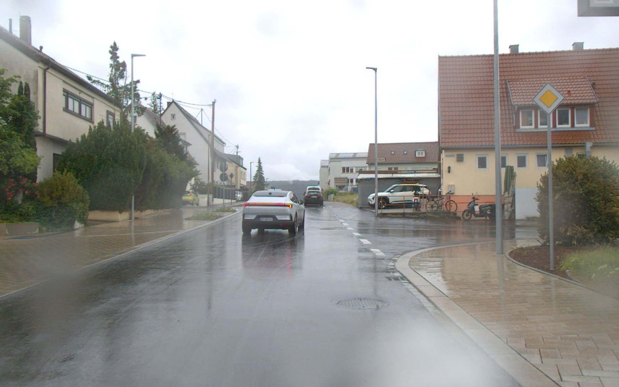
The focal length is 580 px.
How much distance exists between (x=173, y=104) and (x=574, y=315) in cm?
7447

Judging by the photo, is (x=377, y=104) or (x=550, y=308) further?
(x=377, y=104)

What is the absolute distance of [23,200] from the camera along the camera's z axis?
2250 centimetres

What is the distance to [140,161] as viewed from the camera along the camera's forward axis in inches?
1116

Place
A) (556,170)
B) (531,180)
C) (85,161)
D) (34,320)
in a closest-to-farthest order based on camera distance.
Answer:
1. (556,170)
2. (34,320)
3. (85,161)
4. (531,180)

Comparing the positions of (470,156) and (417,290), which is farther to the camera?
(470,156)

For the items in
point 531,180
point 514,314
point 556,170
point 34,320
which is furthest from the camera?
point 531,180

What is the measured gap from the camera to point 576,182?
46.5 feet

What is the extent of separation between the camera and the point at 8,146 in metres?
21.5

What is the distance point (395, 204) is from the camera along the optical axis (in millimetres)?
38738

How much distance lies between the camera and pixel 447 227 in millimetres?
31364

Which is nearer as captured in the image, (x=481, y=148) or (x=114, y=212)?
(x=114, y=212)

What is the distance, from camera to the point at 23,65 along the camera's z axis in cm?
2603

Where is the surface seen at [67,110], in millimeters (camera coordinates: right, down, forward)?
(-12311, -4021, 29619)

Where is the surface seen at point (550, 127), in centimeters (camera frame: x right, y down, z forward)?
(1350, -354, 3199)

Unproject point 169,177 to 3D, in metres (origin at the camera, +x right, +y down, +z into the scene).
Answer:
(-8.11, -0.91, 33.83)

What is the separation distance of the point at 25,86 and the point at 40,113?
3654mm

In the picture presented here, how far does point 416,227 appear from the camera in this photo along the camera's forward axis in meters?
34.0

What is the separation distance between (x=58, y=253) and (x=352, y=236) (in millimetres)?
11279

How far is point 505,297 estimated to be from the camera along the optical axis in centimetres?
808

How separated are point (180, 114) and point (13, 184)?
2204 inches

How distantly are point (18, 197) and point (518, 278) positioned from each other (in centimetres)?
1952

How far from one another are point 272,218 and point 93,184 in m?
11.1
